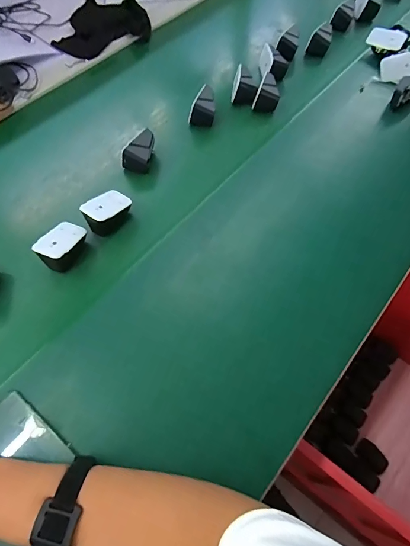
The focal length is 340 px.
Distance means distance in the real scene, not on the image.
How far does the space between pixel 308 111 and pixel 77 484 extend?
0.663 metres

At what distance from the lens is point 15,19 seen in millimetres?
723

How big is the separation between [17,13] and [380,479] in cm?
127.4

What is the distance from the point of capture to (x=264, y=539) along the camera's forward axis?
25.1 centimetres

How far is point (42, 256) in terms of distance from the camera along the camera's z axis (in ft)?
1.487

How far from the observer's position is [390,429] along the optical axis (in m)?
0.795

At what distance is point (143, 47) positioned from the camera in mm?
731

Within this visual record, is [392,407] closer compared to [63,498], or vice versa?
[63,498]

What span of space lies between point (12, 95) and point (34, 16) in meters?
0.272

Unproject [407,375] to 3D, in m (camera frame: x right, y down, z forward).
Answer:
(0.509, 0.257, 0.861)

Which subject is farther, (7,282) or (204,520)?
(7,282)

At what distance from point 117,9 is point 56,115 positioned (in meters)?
0.299

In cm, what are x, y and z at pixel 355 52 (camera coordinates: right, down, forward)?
(32.0, -46.8, 72.6)

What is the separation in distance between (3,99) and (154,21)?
1.237 ft

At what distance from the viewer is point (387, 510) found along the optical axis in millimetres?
481

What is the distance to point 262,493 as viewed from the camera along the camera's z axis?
1.194ft

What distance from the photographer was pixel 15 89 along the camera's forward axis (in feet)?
2.037

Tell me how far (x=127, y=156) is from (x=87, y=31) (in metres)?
0.406

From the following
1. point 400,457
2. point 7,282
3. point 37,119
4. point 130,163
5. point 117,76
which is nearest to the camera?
point 7,282

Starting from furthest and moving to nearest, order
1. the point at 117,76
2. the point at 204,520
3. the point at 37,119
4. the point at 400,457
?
the point at 400,457
the point at 117,76
the point at 37,119
the point at 204,520

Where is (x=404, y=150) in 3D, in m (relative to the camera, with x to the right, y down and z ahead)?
(0.351, -0.215, 0.603)

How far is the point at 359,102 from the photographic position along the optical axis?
0.647 metres

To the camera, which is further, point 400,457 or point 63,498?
point 400,457
